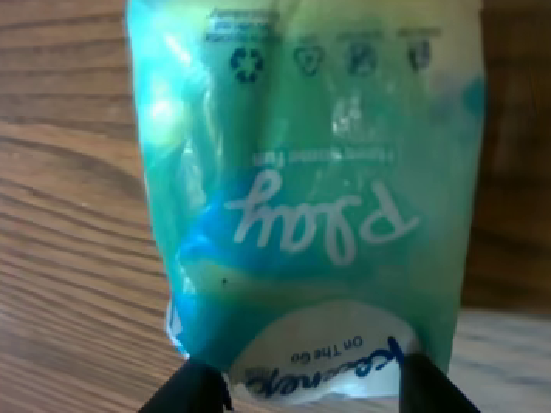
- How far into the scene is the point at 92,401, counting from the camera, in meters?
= 0.169
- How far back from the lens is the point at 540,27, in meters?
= 0.084
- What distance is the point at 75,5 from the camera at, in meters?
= 0.126
